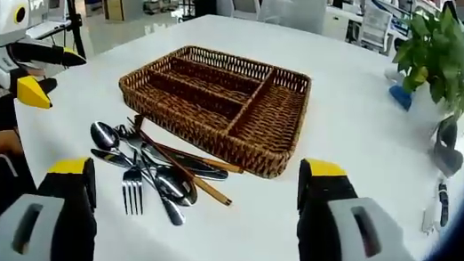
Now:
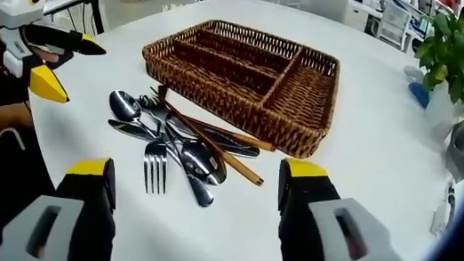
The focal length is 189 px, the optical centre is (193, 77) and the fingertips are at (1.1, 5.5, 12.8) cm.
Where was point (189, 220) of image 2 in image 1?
[165, 237]
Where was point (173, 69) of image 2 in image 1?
[146, 101]
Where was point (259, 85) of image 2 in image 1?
[228, 111]
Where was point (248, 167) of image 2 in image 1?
[216, 189]
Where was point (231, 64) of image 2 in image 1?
[201, 92]
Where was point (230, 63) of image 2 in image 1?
[200, 91]
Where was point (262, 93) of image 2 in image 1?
[229, 120]
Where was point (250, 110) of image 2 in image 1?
[216, 137]
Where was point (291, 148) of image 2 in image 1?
[258, 169]
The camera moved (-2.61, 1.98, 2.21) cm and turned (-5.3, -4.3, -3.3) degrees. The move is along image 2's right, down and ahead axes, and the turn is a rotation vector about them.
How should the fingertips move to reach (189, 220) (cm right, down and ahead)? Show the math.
Match in image 1: (165, 237)
Lens distortion: too large to triangulate
Depth by eye ≈ 15.2 cm
Right of the camera ≈ -0.4 cm
Down from the camera ≈ 14.6 cm
Offset = (right, down, depth) − fingertips = (-0.4, 14.6, 15.2) − (1.1, 5.5, 12.8) = (-1.5, 9.1, 2.4) cm
Between the fingers? no
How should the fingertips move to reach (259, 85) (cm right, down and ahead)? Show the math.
Match in image 1: (228, 111)
Lens distortion: too large to triangulate
Depth by eye ≈ 30.2 cm
Right of the camera ≈ 10.9 cm
Down from the camera ≈ 1.4 cm
Offset = (right, down, depth) − fingertips = (10.9, 1.4, 30.2) − (1.1, 5.5, 12.8) = (9.8, -4.1, 17.4) cm
Between the fingers? no
